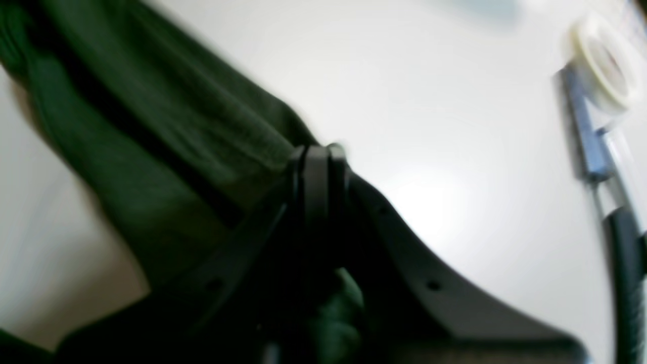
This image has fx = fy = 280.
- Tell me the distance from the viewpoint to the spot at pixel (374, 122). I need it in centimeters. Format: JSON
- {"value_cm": 16.5}
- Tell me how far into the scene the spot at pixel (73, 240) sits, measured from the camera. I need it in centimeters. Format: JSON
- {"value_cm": 9.1}
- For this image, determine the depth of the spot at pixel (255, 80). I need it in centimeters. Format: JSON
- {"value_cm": 13.6}
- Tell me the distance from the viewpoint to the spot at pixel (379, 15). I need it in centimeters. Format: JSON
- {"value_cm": 19.7}
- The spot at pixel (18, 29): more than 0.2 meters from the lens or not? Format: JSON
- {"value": false}
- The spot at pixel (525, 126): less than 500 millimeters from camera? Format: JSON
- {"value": true}
